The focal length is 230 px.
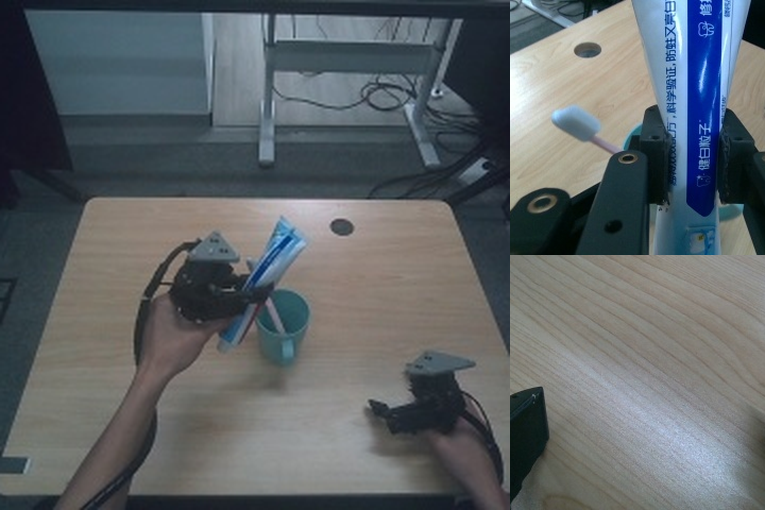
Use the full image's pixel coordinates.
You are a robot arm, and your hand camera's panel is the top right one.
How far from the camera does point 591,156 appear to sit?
310mm

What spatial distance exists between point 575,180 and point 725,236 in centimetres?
18.6

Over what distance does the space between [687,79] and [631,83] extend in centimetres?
31.6

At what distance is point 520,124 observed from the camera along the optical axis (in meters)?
0.34

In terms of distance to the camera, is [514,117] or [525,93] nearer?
[514,117]

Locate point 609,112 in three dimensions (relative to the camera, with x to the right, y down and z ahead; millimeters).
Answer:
(-40, -23, 355)

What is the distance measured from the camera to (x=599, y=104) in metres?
0.36

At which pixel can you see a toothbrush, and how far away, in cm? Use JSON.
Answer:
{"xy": [580, 126], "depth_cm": 15.1}

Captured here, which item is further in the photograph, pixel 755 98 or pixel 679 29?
pixel 755 98

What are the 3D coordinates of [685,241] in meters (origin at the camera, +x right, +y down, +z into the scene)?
(0.020, 0.047, 0.092)

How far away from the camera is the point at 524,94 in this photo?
377mm

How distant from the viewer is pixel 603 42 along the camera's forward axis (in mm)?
461

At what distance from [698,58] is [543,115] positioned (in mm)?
313

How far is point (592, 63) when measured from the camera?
423 mm

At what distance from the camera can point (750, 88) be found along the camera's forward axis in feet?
1.27

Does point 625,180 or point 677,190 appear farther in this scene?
point 677,190

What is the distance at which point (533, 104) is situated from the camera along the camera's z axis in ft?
1.19

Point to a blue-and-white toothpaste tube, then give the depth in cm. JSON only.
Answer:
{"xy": [702, 106], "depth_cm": 8.4}

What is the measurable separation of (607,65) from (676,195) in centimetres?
36.3
